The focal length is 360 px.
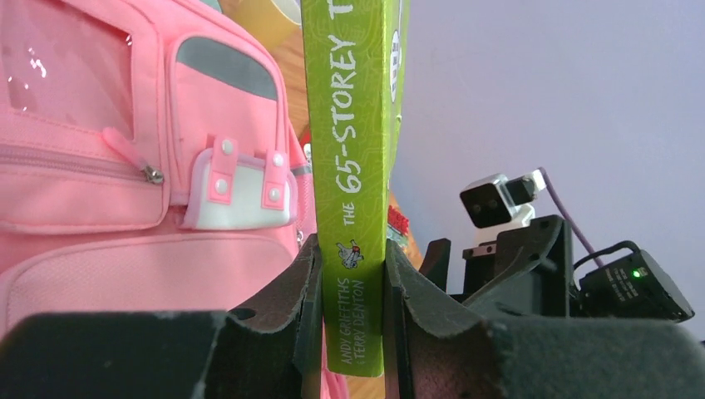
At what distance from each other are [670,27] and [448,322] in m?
0.773

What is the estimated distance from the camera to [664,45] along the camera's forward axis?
58.4 centimetres

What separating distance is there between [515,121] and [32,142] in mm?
715

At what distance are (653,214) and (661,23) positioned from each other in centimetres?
31.6

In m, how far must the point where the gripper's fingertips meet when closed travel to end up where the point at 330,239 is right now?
0.034

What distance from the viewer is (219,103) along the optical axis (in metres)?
0.308

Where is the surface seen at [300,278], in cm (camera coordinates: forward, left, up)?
(9.9, 1.6, -2.1)

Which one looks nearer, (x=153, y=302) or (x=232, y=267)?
(x=153, y=302)

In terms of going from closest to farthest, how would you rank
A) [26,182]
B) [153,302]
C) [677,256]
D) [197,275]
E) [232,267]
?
[26,182] → [153,302] → [197,275] → [232,267] → [677,256]

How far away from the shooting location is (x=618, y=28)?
0.615m

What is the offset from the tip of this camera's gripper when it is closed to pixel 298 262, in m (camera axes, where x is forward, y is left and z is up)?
(-0.036, 0.018, -0.001)

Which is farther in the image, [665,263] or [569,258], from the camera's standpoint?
[665,263]

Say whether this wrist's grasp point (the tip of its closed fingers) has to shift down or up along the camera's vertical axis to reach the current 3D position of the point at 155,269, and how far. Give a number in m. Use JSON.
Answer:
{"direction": "down", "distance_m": 0.027}

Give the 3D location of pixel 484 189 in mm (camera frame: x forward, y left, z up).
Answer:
(322, -112, 13)

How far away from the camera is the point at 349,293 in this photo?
0.406 ft

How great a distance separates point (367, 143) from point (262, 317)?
55 mm

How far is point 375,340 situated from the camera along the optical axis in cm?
13.0

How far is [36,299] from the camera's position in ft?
0.576

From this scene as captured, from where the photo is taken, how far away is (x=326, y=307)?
0.127 m

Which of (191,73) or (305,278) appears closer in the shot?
(305,278)

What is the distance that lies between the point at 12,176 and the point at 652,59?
815 millimetres

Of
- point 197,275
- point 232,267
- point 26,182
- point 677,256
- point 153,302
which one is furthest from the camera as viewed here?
point 677,256

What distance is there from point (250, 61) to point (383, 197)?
28.2cm

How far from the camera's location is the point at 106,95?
23.2 cm

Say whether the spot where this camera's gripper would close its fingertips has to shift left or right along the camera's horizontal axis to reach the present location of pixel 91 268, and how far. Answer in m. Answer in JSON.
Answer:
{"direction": "left", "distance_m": 0.151}

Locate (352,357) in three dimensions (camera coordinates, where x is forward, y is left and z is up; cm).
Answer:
(13.4, 0.2, -5.7)

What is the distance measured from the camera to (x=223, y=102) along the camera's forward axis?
12.22 inches
